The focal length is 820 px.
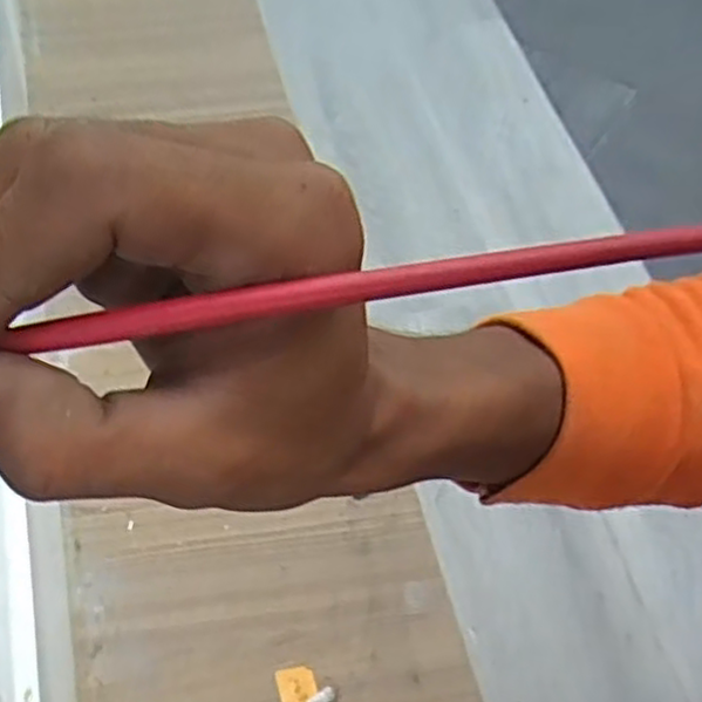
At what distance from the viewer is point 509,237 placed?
99.0 cm

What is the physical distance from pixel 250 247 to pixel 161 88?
0.97 m

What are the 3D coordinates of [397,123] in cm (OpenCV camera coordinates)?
(4.1, -24.3, 99.1)

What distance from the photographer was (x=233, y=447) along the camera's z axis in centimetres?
17.0

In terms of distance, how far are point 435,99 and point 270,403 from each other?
0.92m

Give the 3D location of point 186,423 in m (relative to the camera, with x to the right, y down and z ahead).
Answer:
(-0.033, 0.015, 0.162)

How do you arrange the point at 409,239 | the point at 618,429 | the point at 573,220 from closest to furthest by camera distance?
the point at 618,429, the point at 409,239, the point at 573,220

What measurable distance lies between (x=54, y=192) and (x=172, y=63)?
1013mm

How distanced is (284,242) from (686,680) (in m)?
0.63

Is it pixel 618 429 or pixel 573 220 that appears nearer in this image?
pixel 618 429

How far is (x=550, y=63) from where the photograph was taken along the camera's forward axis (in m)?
1.14

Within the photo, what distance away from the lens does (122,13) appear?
3.669 ft

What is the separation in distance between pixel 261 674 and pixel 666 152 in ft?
2.53

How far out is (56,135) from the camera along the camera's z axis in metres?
0.14

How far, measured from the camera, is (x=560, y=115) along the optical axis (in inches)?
42.65

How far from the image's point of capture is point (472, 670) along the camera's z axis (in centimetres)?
63.7

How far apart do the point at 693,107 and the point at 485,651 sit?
715 millimetres

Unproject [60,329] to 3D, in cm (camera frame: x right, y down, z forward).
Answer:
(-5.6, -0.4, 15.2)

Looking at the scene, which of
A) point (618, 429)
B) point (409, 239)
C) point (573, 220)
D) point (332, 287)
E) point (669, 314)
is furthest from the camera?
point (573, 220)

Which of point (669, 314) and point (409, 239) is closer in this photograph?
point (669, 314)

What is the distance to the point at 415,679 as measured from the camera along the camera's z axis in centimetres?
62.2

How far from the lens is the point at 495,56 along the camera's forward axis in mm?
1135
